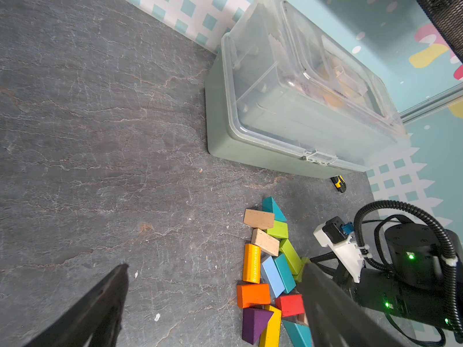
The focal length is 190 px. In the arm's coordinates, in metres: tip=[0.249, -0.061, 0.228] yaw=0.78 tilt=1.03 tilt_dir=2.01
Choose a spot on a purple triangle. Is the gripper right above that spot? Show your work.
Purple triangle: pixel (255, 316)
Going straight down, the gripper lands at: (137, 275)
Gap right in the picture ≈ 0.179 m
Gap up in the picture ≈ -0.053 m
Picture right, in the arm's axes = (cos(yaw), sin(yaw)) = (cos(0.78), sin(0.78)) = (0.711, 0.703)
Picture up, in the arm's axes = (-sin(yaw), cos(yaw)) = (-0.703, 0.711)
Move = gap right · picture right + gap up · picture up = 0.179 · (0.711, 0.703) + (-0.053) · (-0.703, 0.711) = (0.165, 0.088) m
Goal = tip + move = (0.249, -0.061) + (0.165, 0.088) = (0.414, 0.027) m
Length of the move = √(0.165² + 0.088²) = 0.187 m
Lined up (within 0.02 m)? 0.187 ≥ 0.02, so no
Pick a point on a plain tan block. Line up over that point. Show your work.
Plain tan block: pixel (259, 219)
Going straight down, the gripper lands at: (137, 275)
Gap right in the picture ≈ 0.211 m
Gap up in the picture ≈ 0.091 m
Picture right, in the arm's axes = (cos(yaw), sin(yaw)) = (cos(0.78), sin(0.78)) = (0.711, 0.703)
Picture up, in the arm's axes = (-sin(yaw), cos(yaw)) = (-0.703, 0.711)
Move = gap right · picture right + gap up · picture up = 0.211 · (0.711, 0.703) + 0.091 · (-0.703, 0.711) = (0.086, 0.213) m
Goal = tip + move = (0.249, -0.061) + (0.086, 0.213) = (0.335, 0.152) m
Length of the move = √(0.086² + 0.213²) = 0.230 m
Already lined up (within 0.02 m)? 0.230 ≥ 0.02, so no
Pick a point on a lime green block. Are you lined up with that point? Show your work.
Lime green block: pixel (286, 247)
Going straight down, the gripper lands at: (137, 275)
Gap right in the picture ≈ 0.283 m
Gap up in the picture ≈ 0.047 m
Picture right, in the arm's axes = (cos(yaw), sin(yaw)) = (cos(0.78), sin(0.78)) = (0.711, 0.703)
Picture up, in the arm's axes = (-sin(yaw), cos(yaw)) = (-0.703, 0.711)
Move = gap right · picture right + gap up · picture up = 0.283 · (0.711, 0.703) + 0.047 · (-0.703, 0.711) = (0.168, 0.232) m
Goal = tip + move = (0.249, -0.061) + (0.168, 0.232) = (0.417, 0.171) m
Length of the move = √(0.168² + 0.232²) = 0.286 m
Lined up (within 0.02 m)? 0.286 ≥ 0.02, so no
